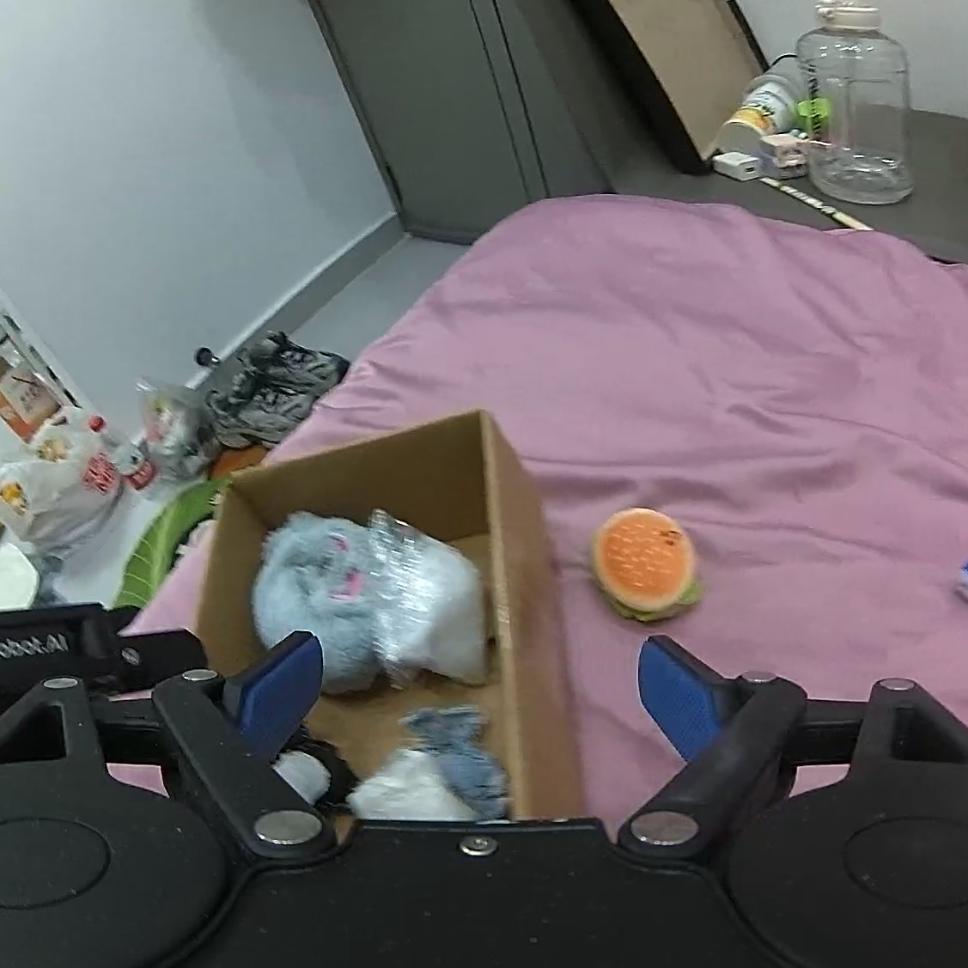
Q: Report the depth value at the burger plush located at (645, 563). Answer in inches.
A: It's about 11.5in away.
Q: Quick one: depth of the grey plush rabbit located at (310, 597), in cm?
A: Depth: 28.8cm.
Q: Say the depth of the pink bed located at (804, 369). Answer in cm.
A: About 35.7cm from the camera.
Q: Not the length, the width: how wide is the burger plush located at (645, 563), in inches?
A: I'd estimate 2.0in.
